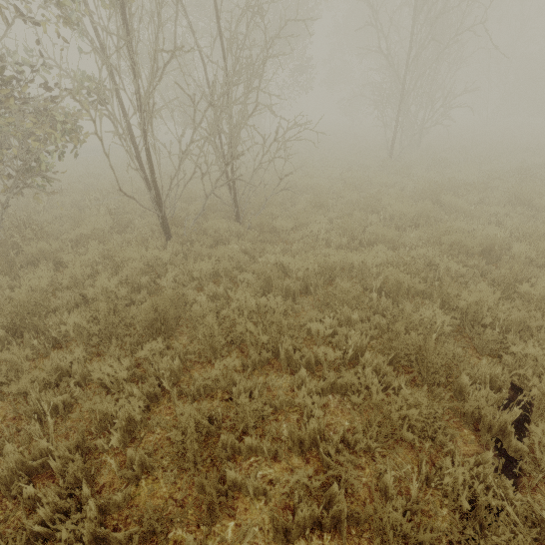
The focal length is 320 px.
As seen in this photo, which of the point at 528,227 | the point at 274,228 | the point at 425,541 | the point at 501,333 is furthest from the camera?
the point at 274,228

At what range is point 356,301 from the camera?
15.5ft

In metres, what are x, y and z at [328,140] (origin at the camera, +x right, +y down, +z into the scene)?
(3.94, -9.31, 23.40)

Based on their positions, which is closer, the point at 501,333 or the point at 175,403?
the point at 175,403

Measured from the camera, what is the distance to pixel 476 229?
7.77 m

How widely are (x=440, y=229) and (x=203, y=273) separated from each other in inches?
189

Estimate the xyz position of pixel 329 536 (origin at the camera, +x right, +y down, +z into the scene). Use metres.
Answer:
(0.46, 2.12, 2.47)

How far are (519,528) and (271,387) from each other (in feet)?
7.91

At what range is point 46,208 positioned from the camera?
1007 cm

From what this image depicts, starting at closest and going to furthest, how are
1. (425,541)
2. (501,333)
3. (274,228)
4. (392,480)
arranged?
(425,541)
(392,480)
(501,333)
(274,228)

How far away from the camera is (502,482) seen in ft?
8.48

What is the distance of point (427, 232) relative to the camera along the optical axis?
7.58m

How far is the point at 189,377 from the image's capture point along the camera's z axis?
399cm

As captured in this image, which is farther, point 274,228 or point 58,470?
point 274,228

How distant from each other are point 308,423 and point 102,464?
2.08 m

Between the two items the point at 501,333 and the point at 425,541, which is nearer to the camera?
the point at 425,541

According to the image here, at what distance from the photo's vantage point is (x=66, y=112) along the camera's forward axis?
281 inches

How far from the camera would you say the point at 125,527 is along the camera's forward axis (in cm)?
251

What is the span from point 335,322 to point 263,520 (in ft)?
8.47

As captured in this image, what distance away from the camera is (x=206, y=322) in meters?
4.03

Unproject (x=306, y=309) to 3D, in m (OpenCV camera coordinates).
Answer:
(0.56, 0.64, 5.35)

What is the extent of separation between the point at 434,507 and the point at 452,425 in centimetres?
96

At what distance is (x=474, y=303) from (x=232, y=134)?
5266 millimetres
